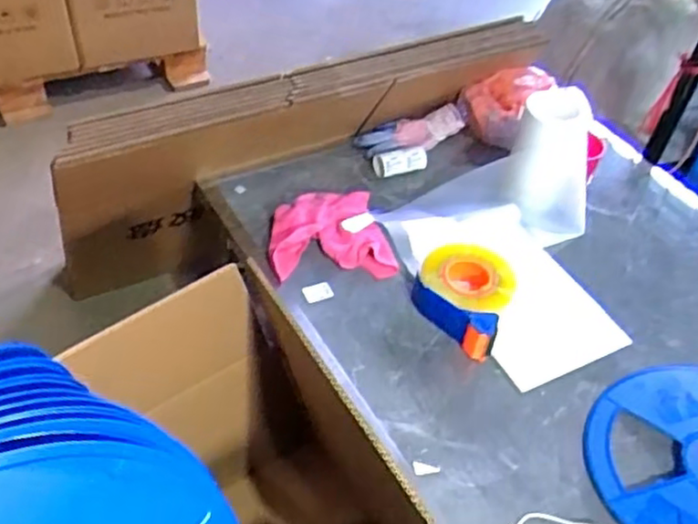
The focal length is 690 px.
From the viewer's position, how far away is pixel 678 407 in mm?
892

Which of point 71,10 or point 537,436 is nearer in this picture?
point 537,436

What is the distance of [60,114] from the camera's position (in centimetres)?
192.6

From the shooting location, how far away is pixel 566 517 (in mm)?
793

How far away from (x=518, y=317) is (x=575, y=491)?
0.26 meters

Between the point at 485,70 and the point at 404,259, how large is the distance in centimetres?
40.8

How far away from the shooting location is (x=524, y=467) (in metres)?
0.84

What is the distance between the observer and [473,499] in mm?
808

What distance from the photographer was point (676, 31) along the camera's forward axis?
165.5 centimetres

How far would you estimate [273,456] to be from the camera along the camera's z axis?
1098mm

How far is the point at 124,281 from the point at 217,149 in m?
0.46

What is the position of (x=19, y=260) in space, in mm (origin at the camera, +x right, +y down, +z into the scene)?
(-762, -3, 1591)

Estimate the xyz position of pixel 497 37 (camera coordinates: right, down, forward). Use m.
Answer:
(0.275, -0.415, 1.275)

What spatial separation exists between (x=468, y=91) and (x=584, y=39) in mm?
738

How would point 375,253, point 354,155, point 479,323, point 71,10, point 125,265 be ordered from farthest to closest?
1. point 71,10
2. point 125,265
3. point 354,155
4. point 375,253
5. point 479,323

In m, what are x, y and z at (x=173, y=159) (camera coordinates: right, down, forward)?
(-0.273, -0.160, 1.074)

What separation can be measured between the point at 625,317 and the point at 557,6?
3.798 ft

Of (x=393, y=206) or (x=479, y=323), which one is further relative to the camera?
(x=393, y=206)

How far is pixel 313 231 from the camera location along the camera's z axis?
3.449 ft

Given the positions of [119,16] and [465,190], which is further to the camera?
[119,16]

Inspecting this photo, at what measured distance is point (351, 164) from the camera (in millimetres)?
1213

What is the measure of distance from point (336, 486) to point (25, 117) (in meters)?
1.42

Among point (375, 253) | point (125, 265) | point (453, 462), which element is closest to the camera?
point (453, 462)
